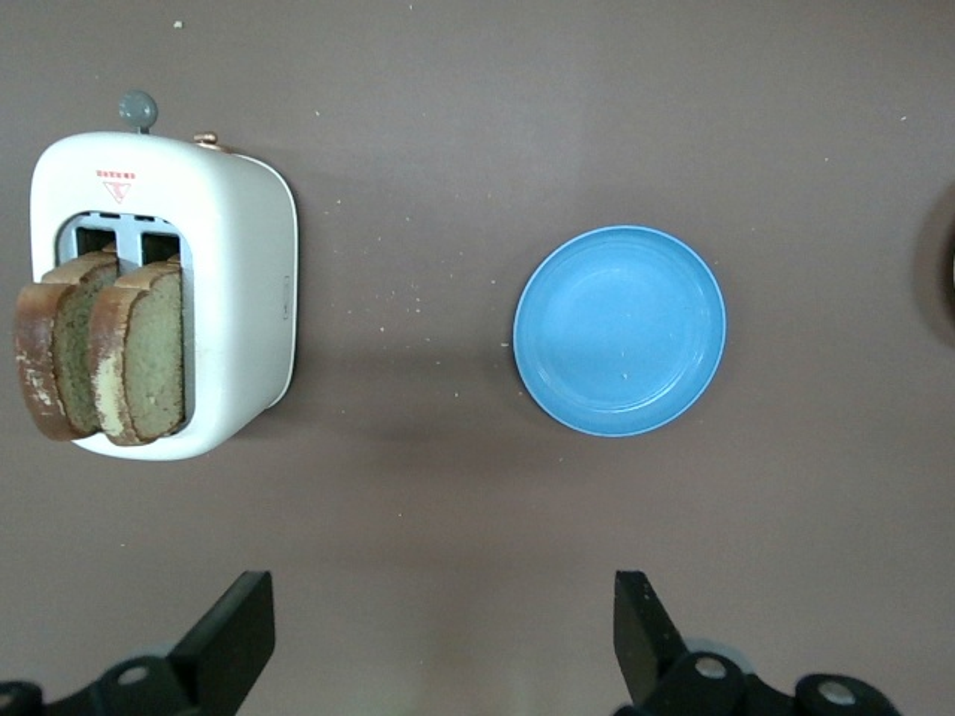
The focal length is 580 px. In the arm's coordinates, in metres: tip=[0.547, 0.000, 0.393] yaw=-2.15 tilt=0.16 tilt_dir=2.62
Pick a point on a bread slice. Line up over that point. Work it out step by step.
Bread slice: pixel (51, 324)
Spot straight below the gripper: (466, 325)
Offset right in the picture ≈ -0.224 m
Offset up in the picture ≈ 0.048 m
Picture right, in the arm's axes = (cos(yaw), sin(yaw)) = (cos(-2.15), sin(-2.15)) = (-0.547, -0.837)
Picture up, in the arm's axes = (-sin(yaw), cos(yaw)) = (0.837, -0.547)
Move = offset right * picture right + offset up * picture up = -0.224 * (-0.547, -0.837) + 0.048 * (0.837, -0.547) = (0.163, 0.161) m
Target = tip + move = (0.547, 0.000) + (0.163, 0.161) = (0.710, 0.161) m
Length of the move = sqrt(0.163^2 + 0.161^2) = 0.229 m
Lined up before the move (within 0.02 m)? 0.229 >= 0.02, so no
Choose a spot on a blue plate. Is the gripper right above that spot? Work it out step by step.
Blue plate: pixel (621, 312)
Spot straight below the gripper: (466, 325)
Offset right in the picture ≈ 0.147 m
Offset up in the picture ≈ 0.010 m
Picture right, in the arm's axes = (cos(yaw), sin(yaw)) = (cos(-2.15), sin(-2.15)) = (-0.547, -0.837)
Picture up, in the arm's axes = (-sin(yaw), cos(yaw)) = (0.837, -0.547)
Move = offset right * picture right + offset up * picture up = 0.147 * (-0.547, -0.837) + 0.010 * (0.837, -0.547) = (-0.072, -0.129) m
Target = tip + move = (0.547, 0.000) + (-0.072, -0.129) = (0.475, -0.129) m
Length of the move = sqrt((-0.072)^2 + (-0.129)^2) = 0.148 m
Lined up (within 0.02 m)? 0.148 >= 0.02, so no
